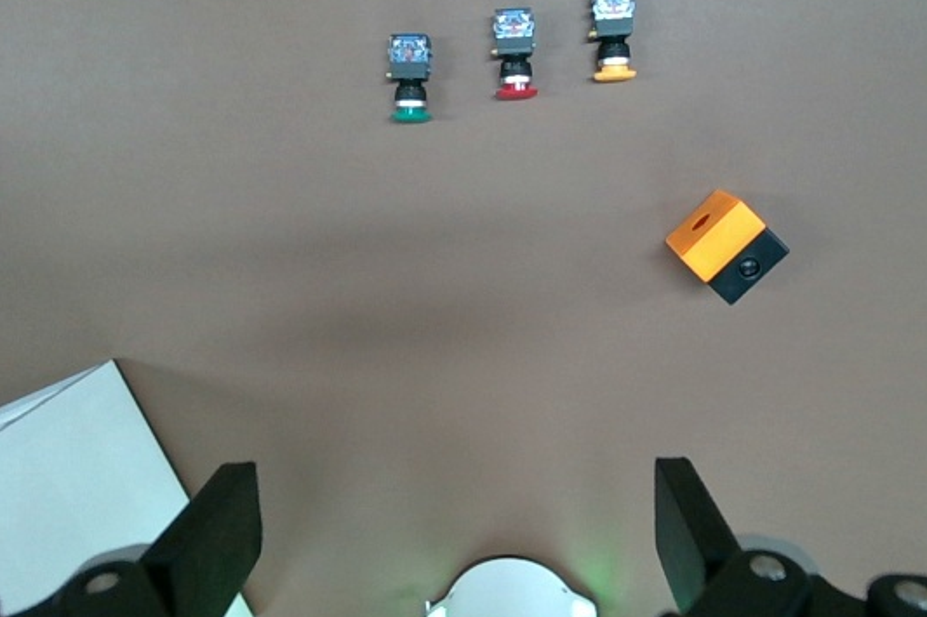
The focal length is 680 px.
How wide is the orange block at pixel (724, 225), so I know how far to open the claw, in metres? About 0.071 meters.
